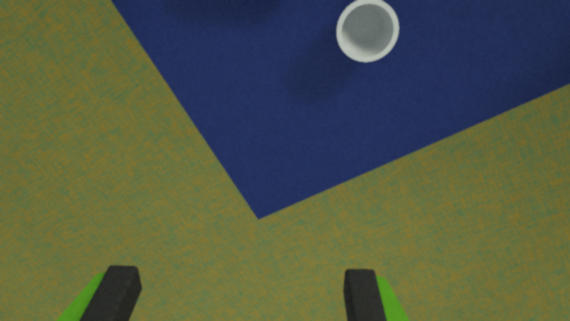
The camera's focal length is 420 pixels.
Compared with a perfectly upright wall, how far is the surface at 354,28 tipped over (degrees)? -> 90
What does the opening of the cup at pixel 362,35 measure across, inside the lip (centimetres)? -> 4.8
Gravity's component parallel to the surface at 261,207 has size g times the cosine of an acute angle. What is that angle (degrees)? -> 90
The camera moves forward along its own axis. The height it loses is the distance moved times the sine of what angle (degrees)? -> 64
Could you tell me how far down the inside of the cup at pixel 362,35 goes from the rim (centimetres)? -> 4.1
